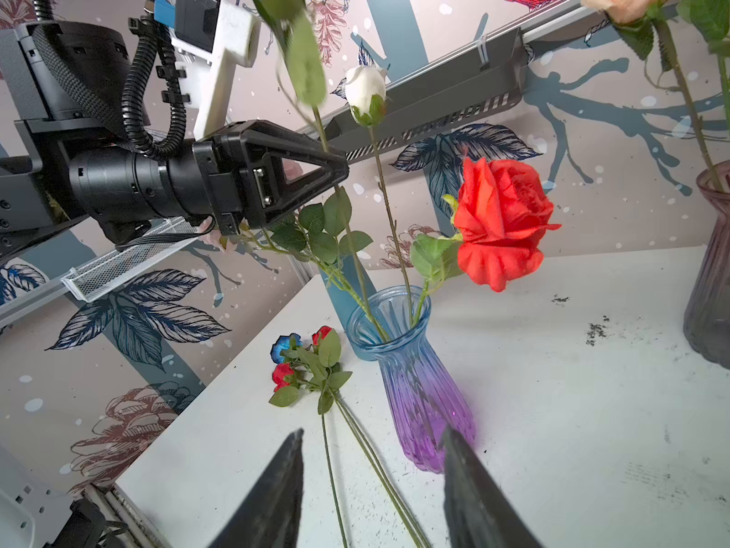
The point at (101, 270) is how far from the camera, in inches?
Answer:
26.8
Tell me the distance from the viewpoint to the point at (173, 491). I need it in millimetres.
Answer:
571
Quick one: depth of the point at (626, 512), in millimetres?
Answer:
300
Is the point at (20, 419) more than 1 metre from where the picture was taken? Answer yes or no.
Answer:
no
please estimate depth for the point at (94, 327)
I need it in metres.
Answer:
0.704
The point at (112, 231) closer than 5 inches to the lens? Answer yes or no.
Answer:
no
